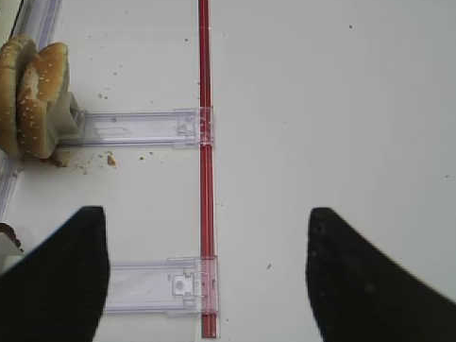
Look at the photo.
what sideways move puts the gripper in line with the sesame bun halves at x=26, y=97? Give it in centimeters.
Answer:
12.8 cm to the left
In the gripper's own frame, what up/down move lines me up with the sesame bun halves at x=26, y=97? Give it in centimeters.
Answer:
3.6 cm down
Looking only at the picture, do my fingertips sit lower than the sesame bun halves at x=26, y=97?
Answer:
Yes
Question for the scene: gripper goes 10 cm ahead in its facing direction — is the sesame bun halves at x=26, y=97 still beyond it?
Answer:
Yes
